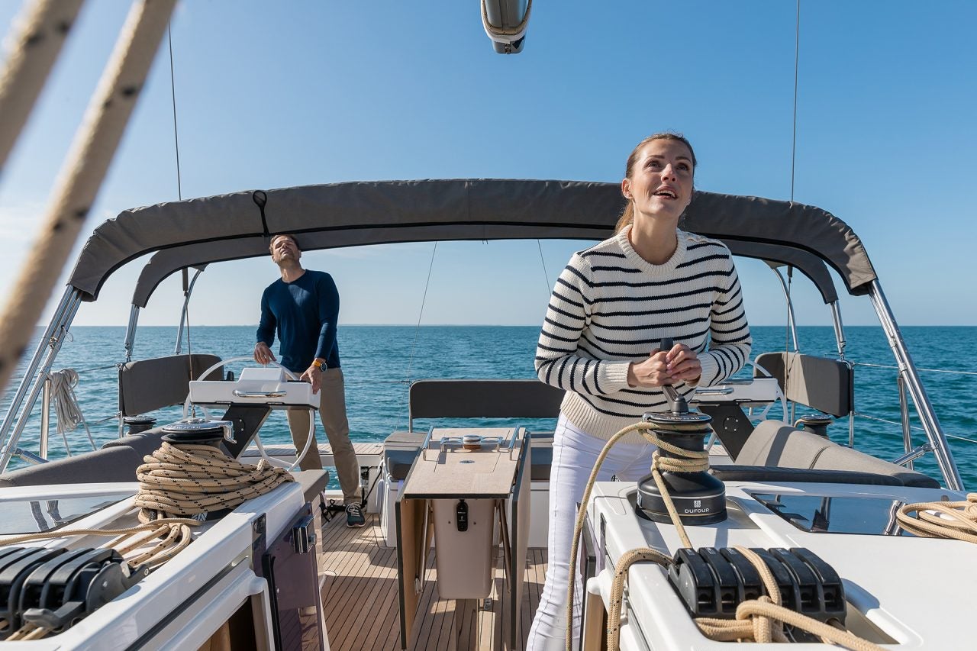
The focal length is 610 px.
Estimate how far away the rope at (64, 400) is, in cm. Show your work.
Opposite edges: (62, 369), (69, 432)
Actual size ≈ 30.7 cm
Apparent size = √((69 − 62)² + (432 − 369)²) = 63 px
Depth = focal length × actual size / apparent size = 610 × 30.7 / 63 = 297.3 cm
